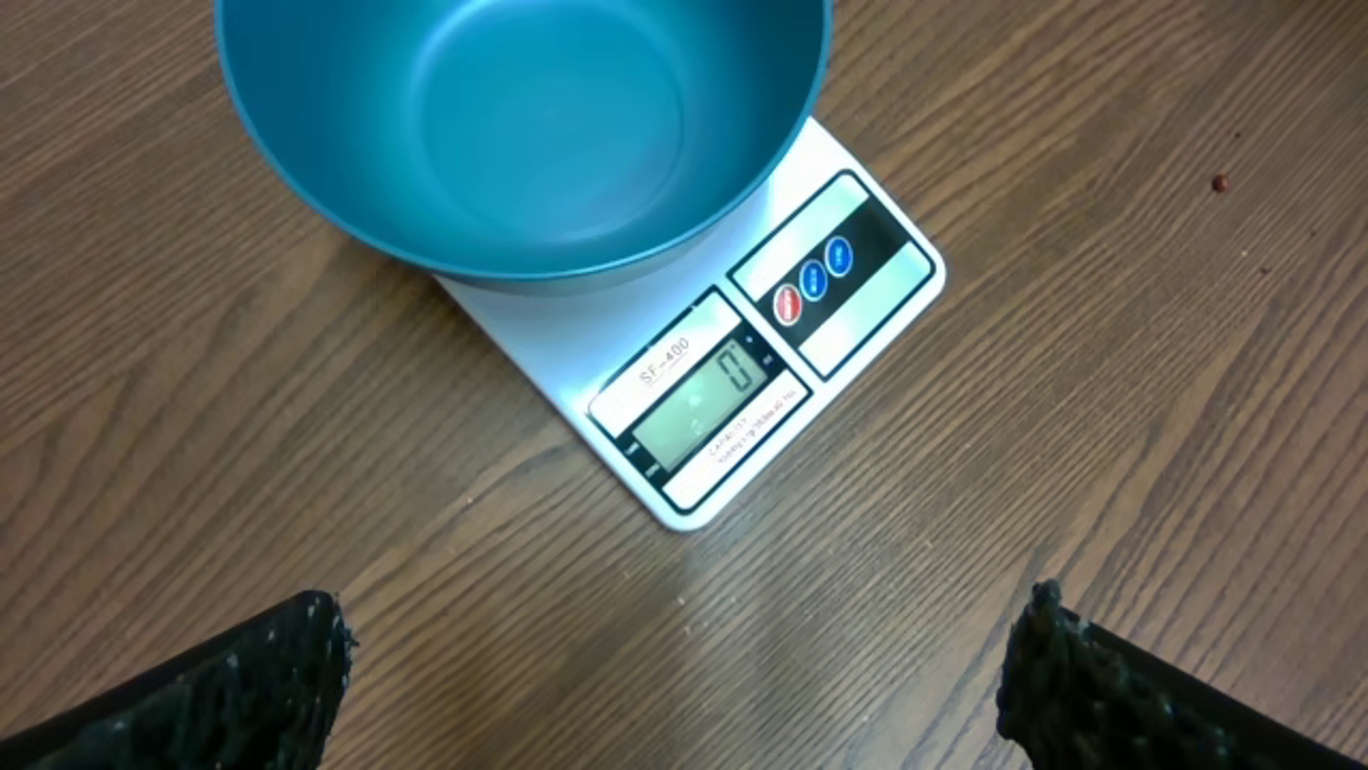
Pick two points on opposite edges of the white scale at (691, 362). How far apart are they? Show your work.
Physical size ~ 15.2 cm
Opposite edges: (563, 413), (848, 151)
Apparent size = sqrt((848 - 563)**2 + (413 - 151)**2) = 387 px
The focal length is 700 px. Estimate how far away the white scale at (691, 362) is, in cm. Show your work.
Depth = focal length * physical size / apparent size = 700 * 15.2 / 387 = 27.5 cm
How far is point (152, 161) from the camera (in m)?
0.278
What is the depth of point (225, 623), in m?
0.246
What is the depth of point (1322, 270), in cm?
30.5
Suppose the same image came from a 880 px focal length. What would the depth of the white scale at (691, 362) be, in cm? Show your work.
Depth = focal length * physical size / apparent size = 880 * 15.2 / 387 = 34.6 cm
